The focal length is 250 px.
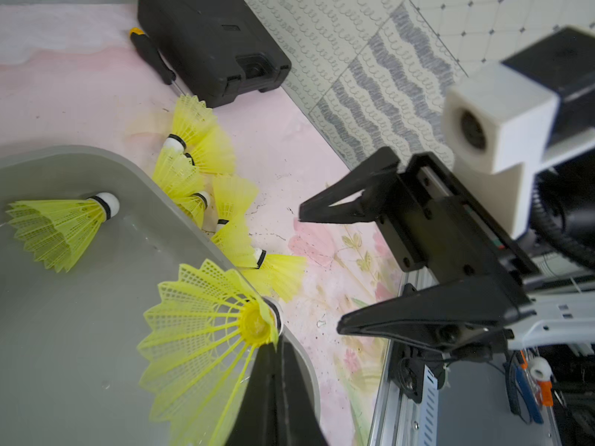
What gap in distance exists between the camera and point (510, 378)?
64.9cm

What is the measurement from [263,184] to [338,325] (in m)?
0.308

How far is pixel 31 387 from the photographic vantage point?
0.176 meters

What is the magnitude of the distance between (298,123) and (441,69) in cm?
29.1

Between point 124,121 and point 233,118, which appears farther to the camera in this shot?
point 233,118

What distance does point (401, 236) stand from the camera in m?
0.206

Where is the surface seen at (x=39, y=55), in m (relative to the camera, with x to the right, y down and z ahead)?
(-0.312, -0.189, 0.268)

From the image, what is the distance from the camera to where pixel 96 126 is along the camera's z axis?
282 millimetres

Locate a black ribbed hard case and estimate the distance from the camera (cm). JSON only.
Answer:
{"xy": [212, 47], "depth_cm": 37.4}

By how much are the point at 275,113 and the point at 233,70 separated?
145mm

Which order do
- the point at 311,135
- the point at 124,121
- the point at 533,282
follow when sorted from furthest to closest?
the point at 311,135, the point at 124,121, the point at 533,282

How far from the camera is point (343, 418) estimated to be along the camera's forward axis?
34.5cm

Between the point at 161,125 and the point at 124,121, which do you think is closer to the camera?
the point at 124,121

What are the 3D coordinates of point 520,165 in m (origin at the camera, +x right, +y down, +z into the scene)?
(0.093, -0.023, 0.114)

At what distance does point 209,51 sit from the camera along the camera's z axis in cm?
36.6

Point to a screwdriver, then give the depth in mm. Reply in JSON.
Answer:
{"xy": [150, 54], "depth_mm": 353}

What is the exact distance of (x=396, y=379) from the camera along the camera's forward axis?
0.421 m

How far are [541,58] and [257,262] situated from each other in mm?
282

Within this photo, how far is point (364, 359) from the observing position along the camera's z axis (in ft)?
1.336
